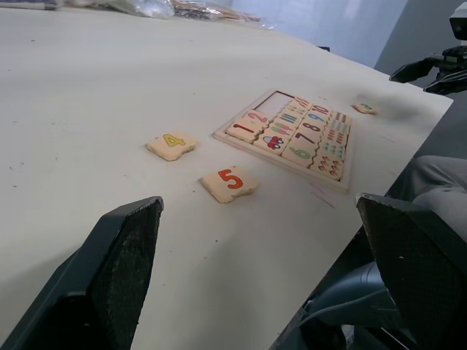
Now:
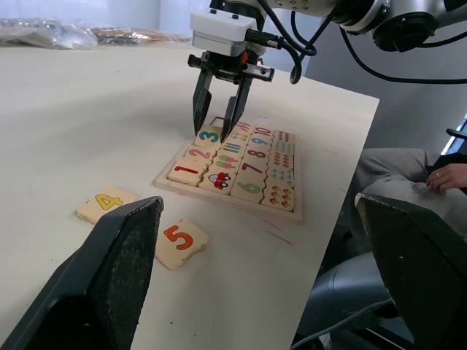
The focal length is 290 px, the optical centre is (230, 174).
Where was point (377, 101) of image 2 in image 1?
[450, 102]
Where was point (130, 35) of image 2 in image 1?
[204, 9]
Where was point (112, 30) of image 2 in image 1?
[188, 3]
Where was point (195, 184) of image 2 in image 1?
[250, 141]
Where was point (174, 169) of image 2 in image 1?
[233, 126]
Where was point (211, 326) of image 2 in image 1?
[250, 250]
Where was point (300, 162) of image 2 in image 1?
[353, 143]
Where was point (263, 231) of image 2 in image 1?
[308, 191]
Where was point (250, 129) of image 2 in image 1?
[308, 106]
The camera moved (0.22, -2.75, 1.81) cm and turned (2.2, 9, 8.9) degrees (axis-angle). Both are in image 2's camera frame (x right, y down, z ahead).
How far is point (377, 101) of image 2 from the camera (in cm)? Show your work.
Match in image 1: (450, 102)
Lens distortion: too large to triangulate
Depth ~ 74.6 cm
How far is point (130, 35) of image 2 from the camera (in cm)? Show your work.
Match in image 1: (204, 9)
Lens distortion: small
Corrected for the turn = (204, 9) rotated by (-2.2, -9, -8.9) degrees = (133, 28)
Shift in y = 28 - 35 = -7 px, too small to triangulate
Depth ~ 73.6 cm
